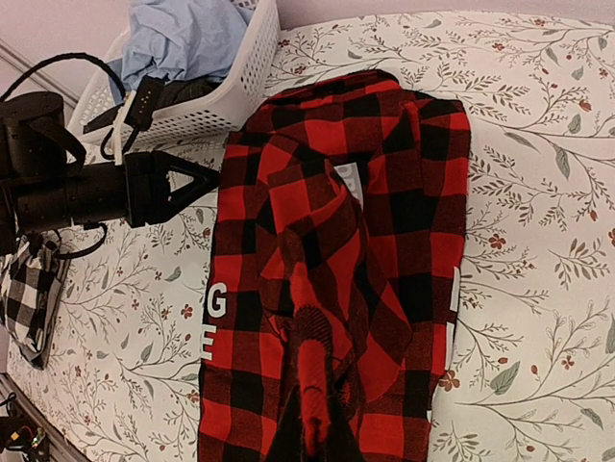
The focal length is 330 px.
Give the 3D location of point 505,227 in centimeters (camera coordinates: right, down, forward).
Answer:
(17.5, -0.2, 25.7)

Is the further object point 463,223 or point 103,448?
point 103,448

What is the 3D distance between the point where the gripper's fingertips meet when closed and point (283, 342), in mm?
177

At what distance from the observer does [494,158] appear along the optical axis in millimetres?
278

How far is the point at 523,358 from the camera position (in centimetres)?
21.8

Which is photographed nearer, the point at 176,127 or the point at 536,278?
the point at 536,278

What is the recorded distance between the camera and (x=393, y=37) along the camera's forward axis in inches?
14.45

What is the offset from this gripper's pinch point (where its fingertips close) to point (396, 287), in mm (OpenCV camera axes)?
(70, -5, 167)

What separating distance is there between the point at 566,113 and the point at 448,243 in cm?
21.0

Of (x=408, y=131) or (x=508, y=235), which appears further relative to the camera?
(x=408, y=131)

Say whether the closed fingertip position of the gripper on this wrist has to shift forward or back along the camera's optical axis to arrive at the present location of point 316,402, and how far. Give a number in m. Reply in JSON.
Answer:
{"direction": "back", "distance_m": 0.020}

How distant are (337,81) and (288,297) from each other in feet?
0.79

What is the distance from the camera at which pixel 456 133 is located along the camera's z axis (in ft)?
0.94

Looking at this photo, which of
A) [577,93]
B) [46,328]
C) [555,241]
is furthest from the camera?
[46,328]

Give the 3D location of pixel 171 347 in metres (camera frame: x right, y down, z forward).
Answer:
(-0.159, 0.136, 0.338)

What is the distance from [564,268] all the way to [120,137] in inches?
16.67

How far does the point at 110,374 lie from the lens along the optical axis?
0.36 m

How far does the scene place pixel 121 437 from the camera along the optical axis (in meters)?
0.32

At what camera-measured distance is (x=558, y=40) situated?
0.28m

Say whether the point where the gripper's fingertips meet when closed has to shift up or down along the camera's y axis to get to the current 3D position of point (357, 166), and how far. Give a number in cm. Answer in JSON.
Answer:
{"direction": "up", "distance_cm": 11.1}

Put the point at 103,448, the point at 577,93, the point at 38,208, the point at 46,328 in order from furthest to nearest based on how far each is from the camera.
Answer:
the point at 46,328, the point at 103,448, the point at 577,93, the point at 38,208

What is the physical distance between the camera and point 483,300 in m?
0.25

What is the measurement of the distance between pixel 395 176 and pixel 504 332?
0.17 m

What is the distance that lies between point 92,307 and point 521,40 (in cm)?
69.3

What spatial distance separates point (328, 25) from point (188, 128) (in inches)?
9.84

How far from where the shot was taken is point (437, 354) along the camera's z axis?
0.23 metres

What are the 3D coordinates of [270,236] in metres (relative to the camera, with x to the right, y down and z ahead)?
(-0.037, 0.007, 0.314)
